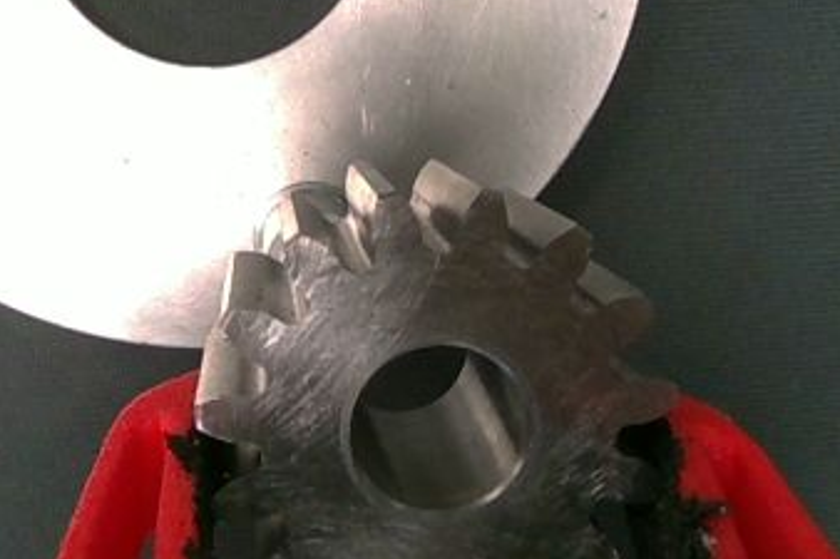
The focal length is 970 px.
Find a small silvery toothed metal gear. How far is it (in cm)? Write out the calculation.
Position in the image: (463, 440)
Edge pixels: (208, 341), (645, 483)
Size in pixels = √((645 - 208)² + (483 - 341)²) = 459 px
Actual size ≈ 4.0 cm
Depth = focal length · actual size / size in pixels = 970 · 4.0 / 459 = 8.5 cm
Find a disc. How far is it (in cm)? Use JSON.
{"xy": [75, 175], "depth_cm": 14.4}
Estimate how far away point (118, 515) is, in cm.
7.6
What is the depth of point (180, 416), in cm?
8.4
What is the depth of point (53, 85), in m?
0.143
